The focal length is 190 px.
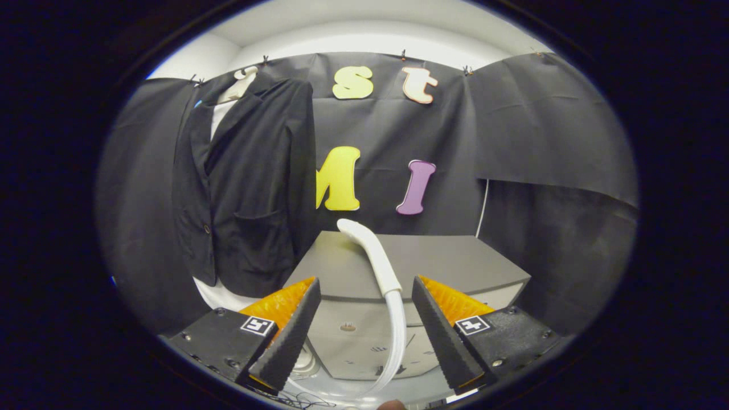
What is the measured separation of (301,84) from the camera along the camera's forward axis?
320 millimetres

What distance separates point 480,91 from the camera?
61.8 cm

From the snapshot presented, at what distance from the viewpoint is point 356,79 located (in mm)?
672

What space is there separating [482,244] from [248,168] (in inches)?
27.08

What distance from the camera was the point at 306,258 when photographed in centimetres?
39.1

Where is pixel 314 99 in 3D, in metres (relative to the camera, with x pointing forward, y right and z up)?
(0.689, -0.255, 0.600)

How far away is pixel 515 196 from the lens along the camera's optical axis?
0.64 m

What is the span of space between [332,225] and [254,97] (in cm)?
67.6

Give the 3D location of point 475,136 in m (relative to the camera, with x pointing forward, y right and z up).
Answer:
(0.758, 0.539, 0.442)

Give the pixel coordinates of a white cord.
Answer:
(483, 208)

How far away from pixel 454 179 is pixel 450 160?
11.0 cm

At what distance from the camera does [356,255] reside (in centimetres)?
42.6

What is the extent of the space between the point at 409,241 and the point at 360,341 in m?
0.35

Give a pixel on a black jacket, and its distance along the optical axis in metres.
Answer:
[245, 176], 0.311 metres

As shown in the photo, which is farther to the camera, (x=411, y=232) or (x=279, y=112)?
(x=411, y=232)

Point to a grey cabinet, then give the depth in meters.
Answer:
[455, 262], 0.403 meters

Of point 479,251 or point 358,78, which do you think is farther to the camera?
point 358,78

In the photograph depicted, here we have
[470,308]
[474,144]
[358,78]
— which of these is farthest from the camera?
[474,144]

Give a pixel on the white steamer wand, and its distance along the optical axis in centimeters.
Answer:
(373, 256), 35.3 centimeters

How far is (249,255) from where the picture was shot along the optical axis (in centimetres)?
32.7

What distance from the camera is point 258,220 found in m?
0.32
